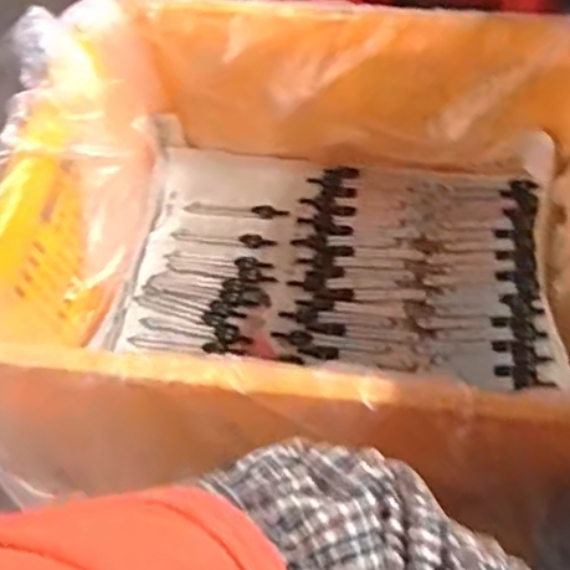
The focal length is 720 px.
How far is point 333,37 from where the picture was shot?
61.2 centimetres

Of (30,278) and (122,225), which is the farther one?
(122,225)

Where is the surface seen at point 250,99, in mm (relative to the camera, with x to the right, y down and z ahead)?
(-33, -176, 668)

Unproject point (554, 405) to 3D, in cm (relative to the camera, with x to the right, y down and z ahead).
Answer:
(16.7, 7.3, 45.0)

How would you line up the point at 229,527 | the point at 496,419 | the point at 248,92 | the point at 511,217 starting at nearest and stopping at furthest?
1. the point at 229,527
2. the point at 496,419
3. the point at 248,92
4. the point at 511,217

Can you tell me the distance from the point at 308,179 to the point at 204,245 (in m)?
0.14

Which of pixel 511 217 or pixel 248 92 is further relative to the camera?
pixel 511 217

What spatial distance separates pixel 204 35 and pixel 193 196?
0.782ft

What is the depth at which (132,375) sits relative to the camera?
48.0cm

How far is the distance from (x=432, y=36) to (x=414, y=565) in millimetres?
474

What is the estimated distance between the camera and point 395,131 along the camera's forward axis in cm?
69.4

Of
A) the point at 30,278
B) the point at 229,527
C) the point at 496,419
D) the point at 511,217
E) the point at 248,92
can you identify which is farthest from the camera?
the point at 511,217

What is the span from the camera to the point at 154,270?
79.4 centimetres

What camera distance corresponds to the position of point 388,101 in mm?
663

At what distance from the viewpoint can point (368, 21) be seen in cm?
60.1

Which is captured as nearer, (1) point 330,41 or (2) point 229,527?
(2) point 229,527

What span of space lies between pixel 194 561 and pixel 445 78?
52.5 cm

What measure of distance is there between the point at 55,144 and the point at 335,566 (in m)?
0.46

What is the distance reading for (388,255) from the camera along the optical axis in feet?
2.51

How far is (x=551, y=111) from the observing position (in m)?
0.64

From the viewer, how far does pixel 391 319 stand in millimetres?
735

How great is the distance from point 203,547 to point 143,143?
0.57 m

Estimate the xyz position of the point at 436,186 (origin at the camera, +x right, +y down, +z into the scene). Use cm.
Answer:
(17.1, -11.1, 79.4)
